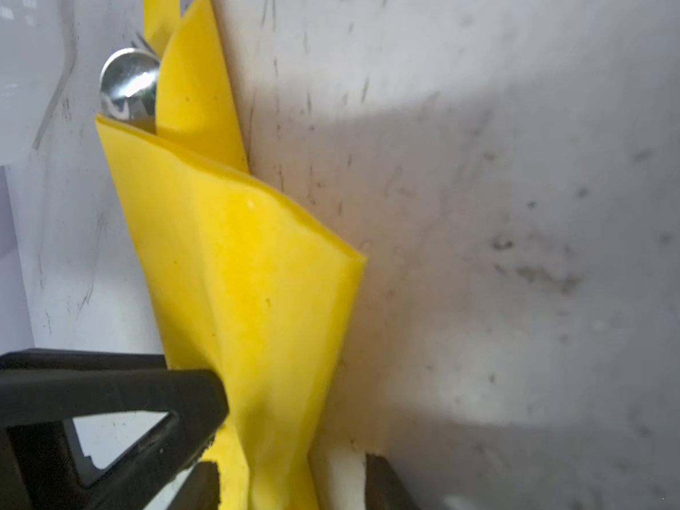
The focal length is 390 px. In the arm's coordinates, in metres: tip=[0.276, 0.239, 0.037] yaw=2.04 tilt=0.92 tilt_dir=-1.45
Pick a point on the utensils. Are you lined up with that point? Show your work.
Utensils: pixel (130, 81)
Going straight down, the gripper lands at: (287, 475)
Gap right in the image ≈ -0.068 m
Gap up in the image ≈ 0.096 m
Image right, in the arm's axes = (cos(yaw), sin(yaw)) = (cos(2.04), sin(2.04)) = (-0.452, 0.892)
Image up, in the arm's axes = (-sin(yaw), cos(yaw)) = (-0.892, -0.452)
Move = gap right × image right + gap up × image up = -0.068 × (-0.452, 0.892) + 0.096 × (-0.892, -0.452) = (-0.055, -0.104) m
Goal = tip + move = (0.276, 0.239) + (-0.055, -0.104) = (0.221, 0.135) m
Distance to move = √((-0.055)² + (-0.104)²) = 0.118 m
Lined up (within 0.02 m)? 0.118 ≥ 0.02, so no
